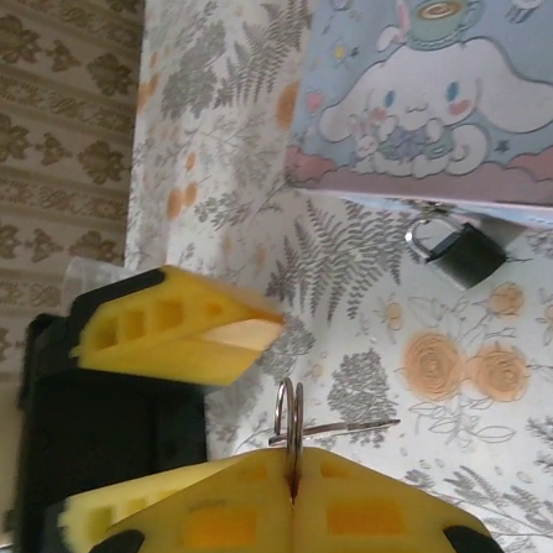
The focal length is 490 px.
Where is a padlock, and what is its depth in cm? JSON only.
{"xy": [465, 255], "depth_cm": 24.6}
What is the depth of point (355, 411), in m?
0.324
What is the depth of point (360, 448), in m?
0.318
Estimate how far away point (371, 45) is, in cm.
23.8
